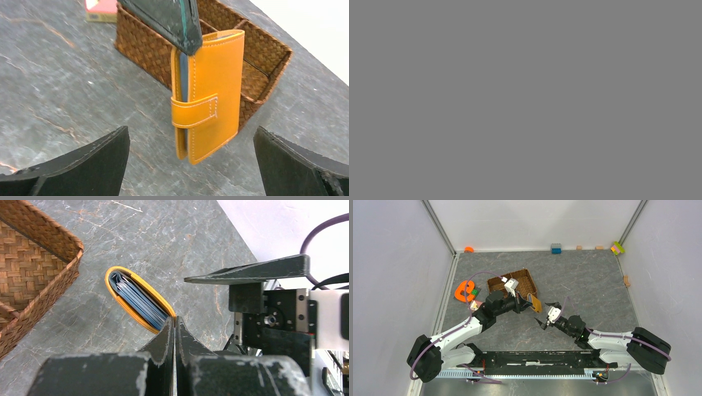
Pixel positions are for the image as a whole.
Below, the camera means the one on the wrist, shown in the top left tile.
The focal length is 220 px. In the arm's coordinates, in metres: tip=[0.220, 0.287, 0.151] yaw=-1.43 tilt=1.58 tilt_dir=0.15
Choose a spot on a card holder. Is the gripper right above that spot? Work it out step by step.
Card holder: at (213, 99)
Spot straight below the gripper: (157, 193)
Gap right in the image: about 0.017 m
Gap up in the image: about 0.029 m
Image right, in the arm's axes = (cos(yaw), sin(yaw)) = (cos(-1.43), sin(-1.43)) = (0.140, -0.990)
Image up, in the arm's axes = (-sin(yaw), cos(yaw)) = (0.990, 0.140)
Move = gap right * image right + gap up * image up = 0.017 * (0.140, -0.990) + 0.029 * (0.990, 0.140) = (0.031, -0.013) m
Target = tip + move = (0.220, 0.287) + (0.031, -0.013) = (0.251, 0.274) m
Length of the move = sqrt(0.031^2 + (-0.013)^2) = 0.034 m
Lined up (within 0.02 m)? 0.034 >= 0.02, so no
